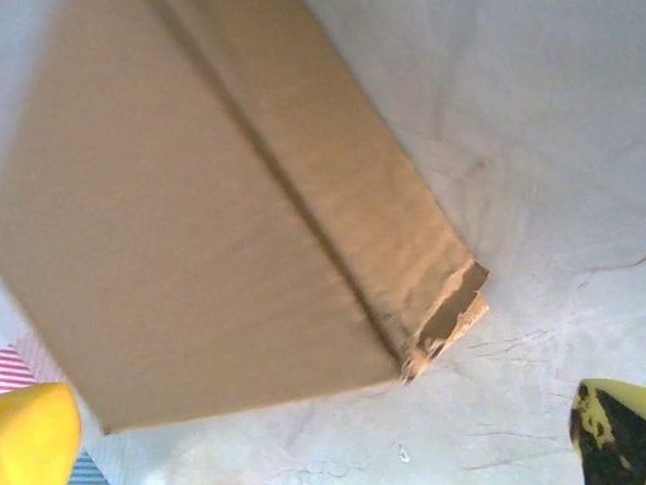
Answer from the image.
### Estimate how far the paper box at (207,231) sits to the left or right of the gripper tips.
3.8 cm left, more or less.

### Give the along-axis distance from the fingertip plane to the paper box at (207,231).
The paper box at (207,231) is 8.2 cm ahead.

